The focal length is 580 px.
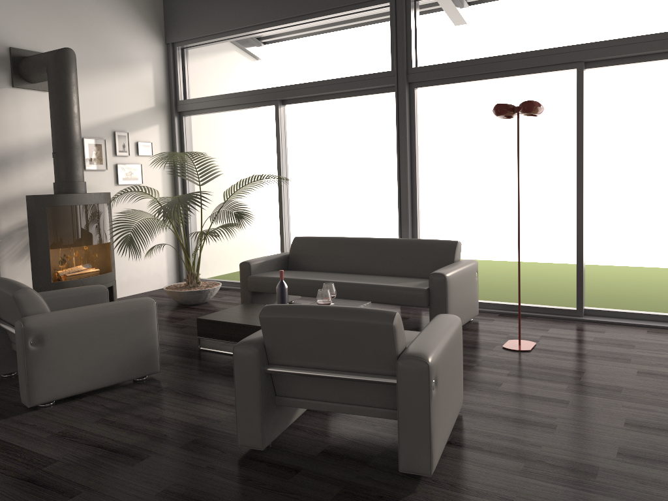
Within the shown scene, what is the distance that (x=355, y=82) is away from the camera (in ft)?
19.6

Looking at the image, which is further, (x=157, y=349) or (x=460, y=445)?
(x=157, y=349)

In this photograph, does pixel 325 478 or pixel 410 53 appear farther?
pixel 410 53

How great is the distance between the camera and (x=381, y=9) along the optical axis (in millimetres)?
5934

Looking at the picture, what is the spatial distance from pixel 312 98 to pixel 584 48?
111 inches

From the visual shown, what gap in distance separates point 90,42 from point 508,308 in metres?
5.24

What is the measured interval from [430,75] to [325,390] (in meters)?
3.76

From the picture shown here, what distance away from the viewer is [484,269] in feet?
26.1

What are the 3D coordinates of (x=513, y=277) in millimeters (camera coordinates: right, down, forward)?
(2256, 621, 7257)

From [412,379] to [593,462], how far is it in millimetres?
928

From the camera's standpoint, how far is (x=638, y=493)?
90.2 inches

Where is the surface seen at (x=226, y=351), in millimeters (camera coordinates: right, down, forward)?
(-829, 946, 4438)

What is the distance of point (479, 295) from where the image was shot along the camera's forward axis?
6.24m

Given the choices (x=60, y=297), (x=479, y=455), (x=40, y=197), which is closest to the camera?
(x=479, y=455)

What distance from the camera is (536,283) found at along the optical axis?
681cm

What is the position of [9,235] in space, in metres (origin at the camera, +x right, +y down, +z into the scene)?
(-3.17, 0.07, 5.64)

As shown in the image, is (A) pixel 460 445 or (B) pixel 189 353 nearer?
(A) pixel 460 445

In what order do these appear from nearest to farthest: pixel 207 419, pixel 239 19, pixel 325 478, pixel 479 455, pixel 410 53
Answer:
pixel 325 478 → pixel 479 455 → pixel 207 419 → pixel 410 53 → pixel 239 19

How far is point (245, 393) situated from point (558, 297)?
14.0 ft

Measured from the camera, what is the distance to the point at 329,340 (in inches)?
101

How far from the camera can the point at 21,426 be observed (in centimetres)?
314

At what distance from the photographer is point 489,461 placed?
2.59 m

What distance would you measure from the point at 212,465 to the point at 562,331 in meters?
3.19
